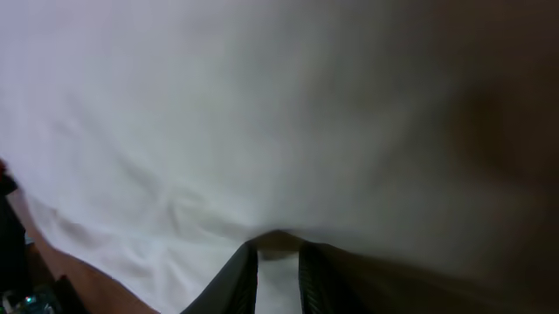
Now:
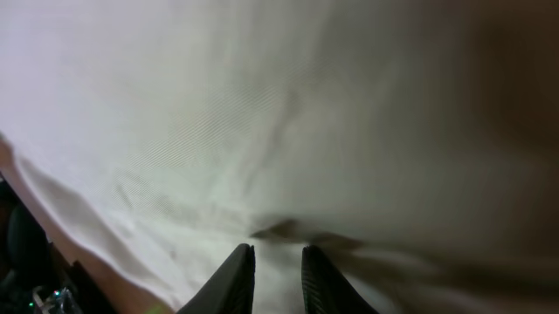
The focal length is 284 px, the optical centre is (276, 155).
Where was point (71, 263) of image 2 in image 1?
[56, 277]
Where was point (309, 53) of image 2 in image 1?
[426, 109]
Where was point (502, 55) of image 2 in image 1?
on the gripper
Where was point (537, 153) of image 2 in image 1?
on the gripper
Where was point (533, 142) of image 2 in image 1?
on the gripper
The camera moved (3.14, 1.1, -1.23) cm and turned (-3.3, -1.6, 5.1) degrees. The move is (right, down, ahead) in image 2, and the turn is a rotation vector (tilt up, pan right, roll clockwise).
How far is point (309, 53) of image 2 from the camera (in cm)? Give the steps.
Match in image 1: (426, 109)
Lens distortion: small
Without the rotation = (426, 109) rotated by (3.3, 1.6, -5.1) degrees = (433, 77)
Parallax in x = 433 − 309 = 124 px
Pixels from centre = 433 − 276 = 157 px
Depth = (focal length × move right − pixels from centre × move ahead) ÷ parallax = (284 × 3.14 − 157 × (-1.23)) ÷ 124 = (891.76 − (-193.11)) ÷ 124 = 1084.87 ÷ 124 = 8.7 cm
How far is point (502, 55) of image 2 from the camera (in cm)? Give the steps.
Match in image 1: it moves with the camera, so can't triangulate
Estimated depth ≈ 6.2 cm
